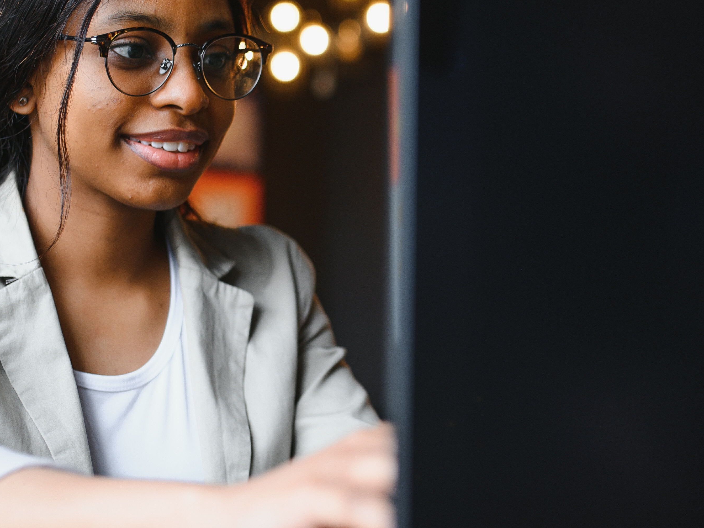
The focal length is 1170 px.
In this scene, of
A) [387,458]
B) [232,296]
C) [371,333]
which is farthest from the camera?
[371,333]

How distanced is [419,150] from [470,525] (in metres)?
0.14

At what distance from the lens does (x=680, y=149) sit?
536 mm

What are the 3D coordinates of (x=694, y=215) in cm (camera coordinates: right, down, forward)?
(16, -2, 54)

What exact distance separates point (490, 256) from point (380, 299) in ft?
23.9

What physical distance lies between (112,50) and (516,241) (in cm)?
67

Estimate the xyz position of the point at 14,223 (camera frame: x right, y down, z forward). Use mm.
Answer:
(-318, -38, 1103)

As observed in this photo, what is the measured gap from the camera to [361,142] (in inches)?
317

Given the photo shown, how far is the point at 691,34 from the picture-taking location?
55 centimetres

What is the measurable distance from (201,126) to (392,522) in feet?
2.27

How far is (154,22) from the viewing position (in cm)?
106

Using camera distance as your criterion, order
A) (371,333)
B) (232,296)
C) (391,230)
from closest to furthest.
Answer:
(391,230) < (232,296) < (371,333)

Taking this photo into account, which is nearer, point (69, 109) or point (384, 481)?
point (384, 481)

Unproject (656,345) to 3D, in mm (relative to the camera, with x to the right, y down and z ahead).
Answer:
(134, 36, 517)

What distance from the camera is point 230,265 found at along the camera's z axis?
128cm

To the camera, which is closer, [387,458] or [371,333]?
[387,458]

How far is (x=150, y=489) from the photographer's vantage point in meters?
0.64

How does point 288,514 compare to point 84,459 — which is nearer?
point 288,514

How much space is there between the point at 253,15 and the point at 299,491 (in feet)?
2.85

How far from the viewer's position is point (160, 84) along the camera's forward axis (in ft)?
3.47

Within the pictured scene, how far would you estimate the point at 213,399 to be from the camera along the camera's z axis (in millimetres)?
1160

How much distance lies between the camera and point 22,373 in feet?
3.36

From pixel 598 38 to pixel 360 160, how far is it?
24.9 feet
